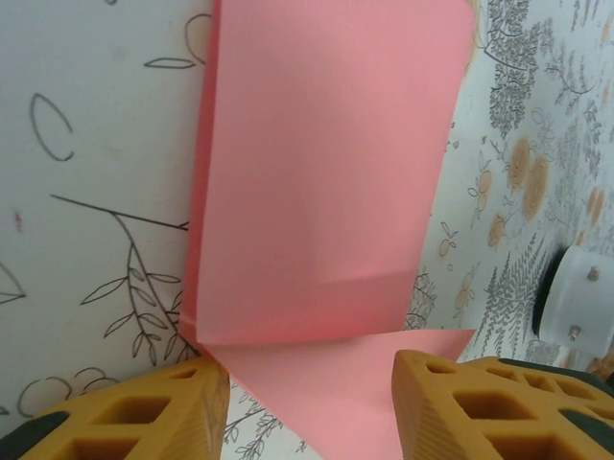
1. Tell me the up/down offset of the paper at pixel column 327, row 192 relative to the end effector's line of sight in the wrist image. [cm]
The paper at pixel column 327, row 192 is 3.6 centimeters up.
2. depth of the paper at pixel column 327, row 192
[cm]
Its depth is about 10.6 centimeters.
